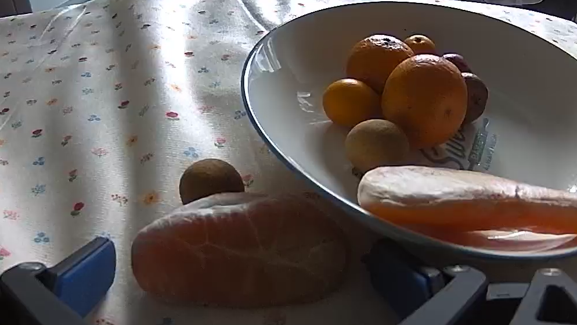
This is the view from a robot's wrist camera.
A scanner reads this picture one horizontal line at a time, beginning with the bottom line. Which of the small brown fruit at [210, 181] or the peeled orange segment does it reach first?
the peeled orange segment
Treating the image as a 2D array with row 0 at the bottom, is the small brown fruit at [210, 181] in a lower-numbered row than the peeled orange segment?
no
